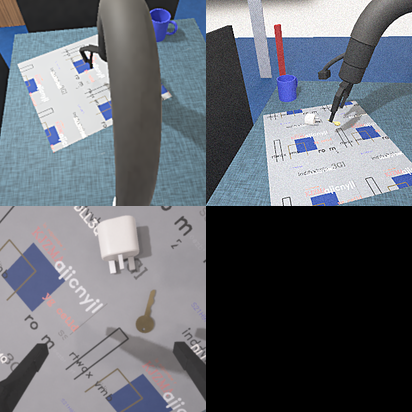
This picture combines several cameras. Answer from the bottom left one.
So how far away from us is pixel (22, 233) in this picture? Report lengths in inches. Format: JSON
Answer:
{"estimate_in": 7.5}
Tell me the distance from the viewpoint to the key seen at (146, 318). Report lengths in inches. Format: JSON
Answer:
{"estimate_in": 6.8}
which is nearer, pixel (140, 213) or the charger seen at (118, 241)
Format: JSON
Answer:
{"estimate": "charger seen at (118, 241)"}
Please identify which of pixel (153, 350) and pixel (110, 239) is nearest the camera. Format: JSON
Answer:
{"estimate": "pixel (110, 239)"}
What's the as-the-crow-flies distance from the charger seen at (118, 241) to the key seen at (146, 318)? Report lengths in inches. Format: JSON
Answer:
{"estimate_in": 3.6}
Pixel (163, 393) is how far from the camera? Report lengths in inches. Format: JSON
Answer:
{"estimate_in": 7.3}
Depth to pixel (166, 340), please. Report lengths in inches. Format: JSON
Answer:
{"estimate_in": 6.9}
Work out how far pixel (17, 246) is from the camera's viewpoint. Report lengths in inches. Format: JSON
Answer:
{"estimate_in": 7.6}
